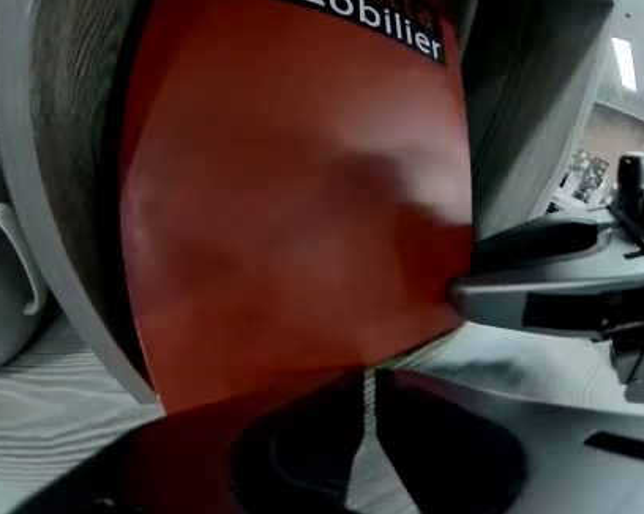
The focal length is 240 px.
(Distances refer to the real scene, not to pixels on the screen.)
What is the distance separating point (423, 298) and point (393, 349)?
32 millimetres

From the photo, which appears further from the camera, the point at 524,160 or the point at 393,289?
the point at 524,160

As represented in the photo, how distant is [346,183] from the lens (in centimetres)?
9.8

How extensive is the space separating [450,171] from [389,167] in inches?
1.82

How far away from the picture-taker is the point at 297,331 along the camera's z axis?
9.6cm

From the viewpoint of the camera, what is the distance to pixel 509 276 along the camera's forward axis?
8.8 centimetres

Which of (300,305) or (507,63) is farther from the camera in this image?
(507,63)

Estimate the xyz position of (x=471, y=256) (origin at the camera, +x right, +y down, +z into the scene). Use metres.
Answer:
(0.096, 0.000, 0.136)

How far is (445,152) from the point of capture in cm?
11.8

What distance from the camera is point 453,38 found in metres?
0.114

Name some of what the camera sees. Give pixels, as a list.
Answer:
- grey divider (54, 133)

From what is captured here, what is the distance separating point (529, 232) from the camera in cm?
11.7

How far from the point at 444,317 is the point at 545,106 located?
183 mm

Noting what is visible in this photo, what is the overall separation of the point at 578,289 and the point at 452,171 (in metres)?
0.092

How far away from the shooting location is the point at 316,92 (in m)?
0.089

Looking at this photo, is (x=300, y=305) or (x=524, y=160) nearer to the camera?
(x=300, y=305)

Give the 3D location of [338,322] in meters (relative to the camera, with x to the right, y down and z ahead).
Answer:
(0.007, 0.029, 0.102)

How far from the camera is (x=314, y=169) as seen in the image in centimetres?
9.2
